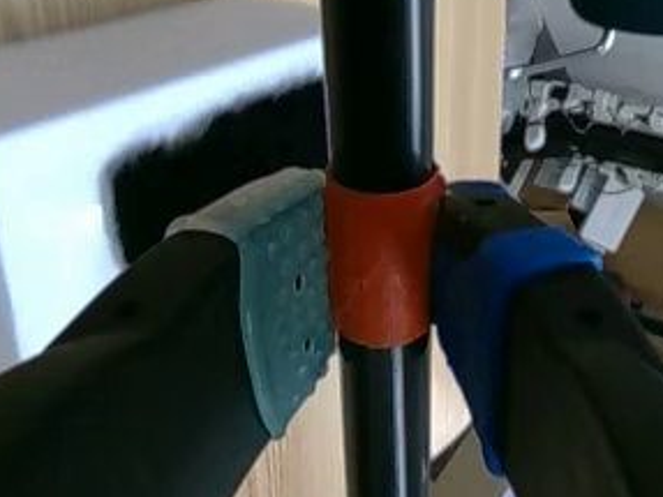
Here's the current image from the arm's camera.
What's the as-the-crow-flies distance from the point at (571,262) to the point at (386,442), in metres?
roughly 0.046m
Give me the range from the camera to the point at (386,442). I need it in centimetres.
The point at (386,442) sits about 13.0cm away.
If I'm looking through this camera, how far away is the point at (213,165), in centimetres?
Approximately 29.2cm.
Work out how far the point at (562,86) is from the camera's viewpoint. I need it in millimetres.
1792mm from the camera.
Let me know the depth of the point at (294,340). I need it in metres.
The camera is 0.115m from the point at (294,340).
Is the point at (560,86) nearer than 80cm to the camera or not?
no
